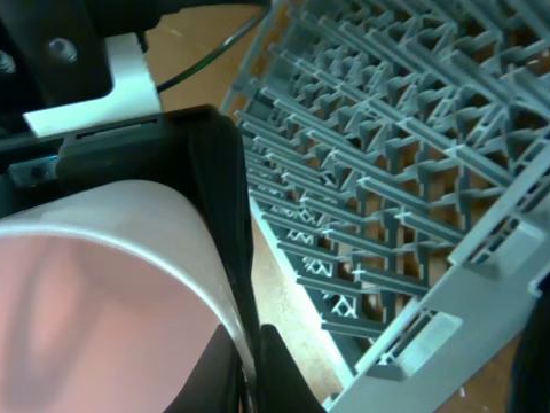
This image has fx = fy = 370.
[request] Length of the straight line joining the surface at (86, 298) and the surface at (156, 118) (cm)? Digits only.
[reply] 7.1
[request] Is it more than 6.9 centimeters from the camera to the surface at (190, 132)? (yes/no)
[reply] Yes.
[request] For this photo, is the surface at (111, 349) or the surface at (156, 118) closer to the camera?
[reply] surface at (111, 349)
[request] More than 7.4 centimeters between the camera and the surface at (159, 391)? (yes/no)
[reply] Yes.
